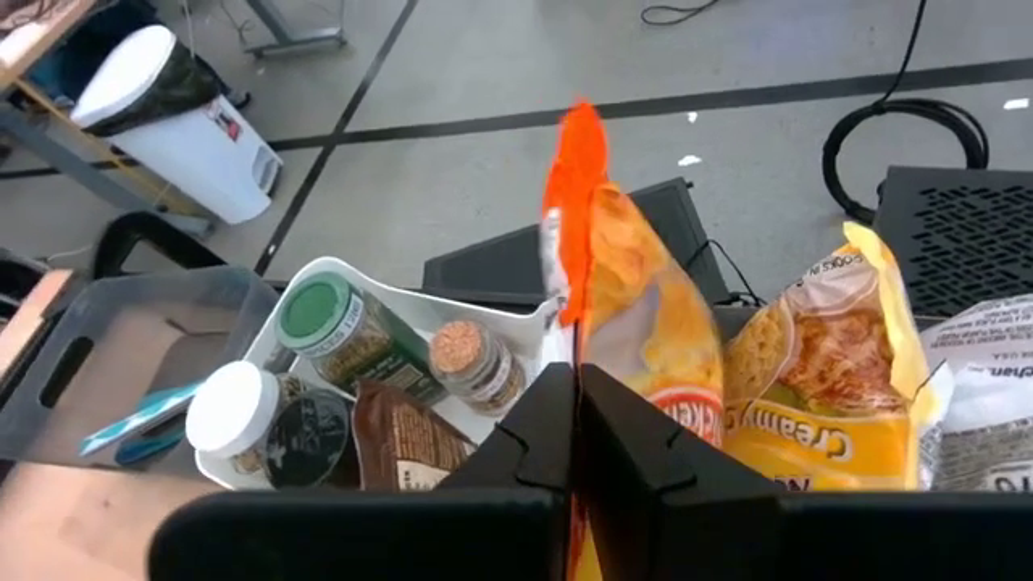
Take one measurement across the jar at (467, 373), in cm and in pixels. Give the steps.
Actual span ≈ 3.8 cm
Edge pixels: (452, 393), (497, 339)
Apparent span = sqrt((497 - 452)^2 + (393 - 339)^2) = 70 px
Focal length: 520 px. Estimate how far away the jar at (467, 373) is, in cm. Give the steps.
Depth = focal length * actual span / apparent span = 520 * 3.8 / 70 = 28.2 cm
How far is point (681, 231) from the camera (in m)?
0.763
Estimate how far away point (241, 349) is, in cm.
32.1
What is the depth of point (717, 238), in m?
1.310
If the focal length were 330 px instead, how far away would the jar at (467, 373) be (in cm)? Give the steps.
Depth = focal length * actual span / apparent span = 330 * 3.8 / 70 = 17.9 cm
